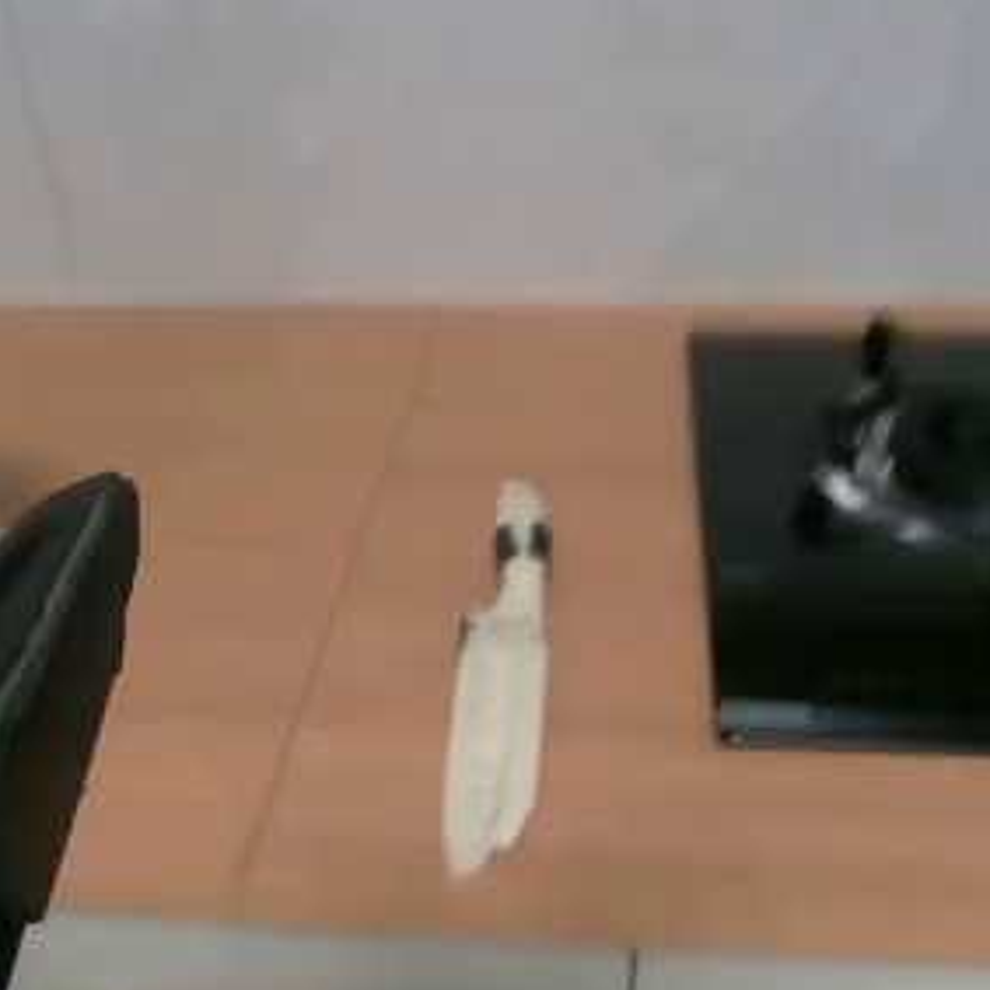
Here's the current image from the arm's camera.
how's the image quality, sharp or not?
Blurry and low detail

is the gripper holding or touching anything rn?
No, nothing visible

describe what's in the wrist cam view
A pale knife-shaped object lies on a wood-look counter next to a black gas cooktop, with a grey wall behind and a dark gripper finger at the left edge.

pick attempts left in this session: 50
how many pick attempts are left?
50 attempts

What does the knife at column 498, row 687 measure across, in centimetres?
4.2 centimeters

